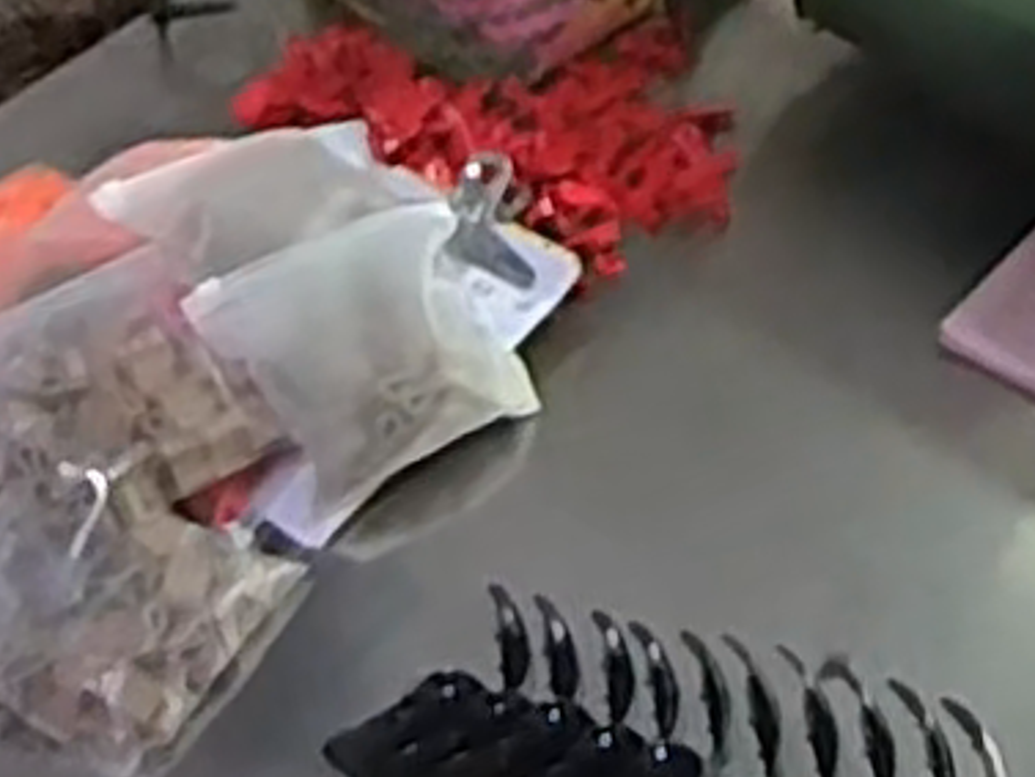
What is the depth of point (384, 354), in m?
0.90
